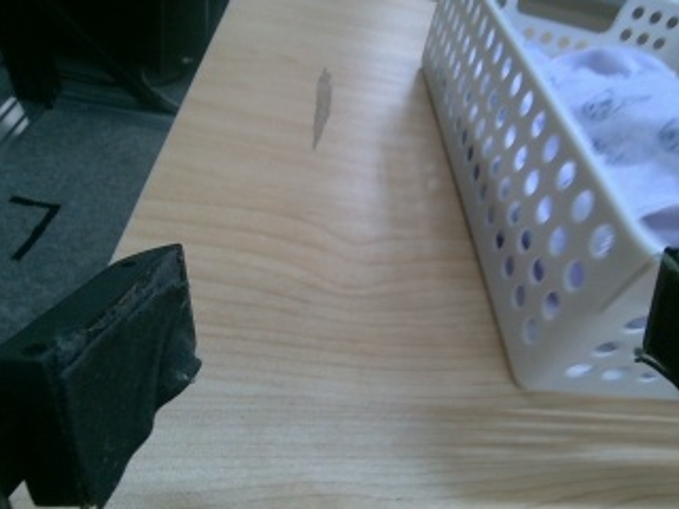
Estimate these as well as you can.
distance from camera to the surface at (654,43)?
33.5 cm
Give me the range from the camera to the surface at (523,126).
17.6 cm
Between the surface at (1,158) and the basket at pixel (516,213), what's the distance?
122.4 cm
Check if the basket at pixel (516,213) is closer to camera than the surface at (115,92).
yep
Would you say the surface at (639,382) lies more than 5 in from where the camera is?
yep
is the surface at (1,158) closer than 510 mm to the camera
nope
